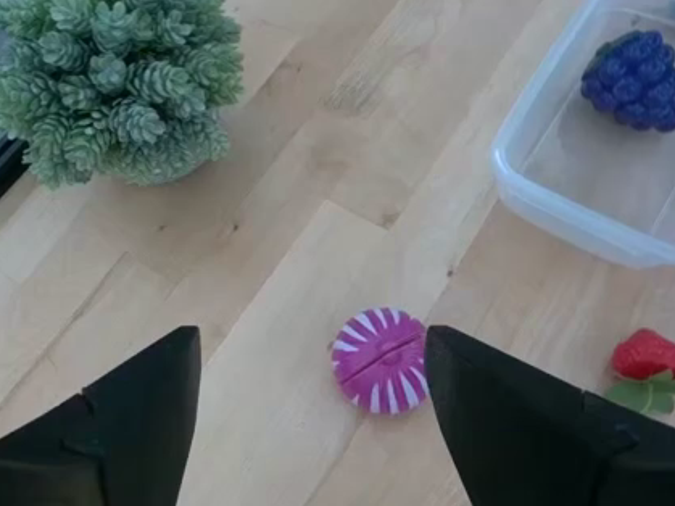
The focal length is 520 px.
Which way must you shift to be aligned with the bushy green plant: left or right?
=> left
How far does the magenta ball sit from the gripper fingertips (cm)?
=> 16
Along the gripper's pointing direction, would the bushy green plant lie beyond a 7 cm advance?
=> Yes
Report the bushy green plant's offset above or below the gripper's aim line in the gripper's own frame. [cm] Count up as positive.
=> +5
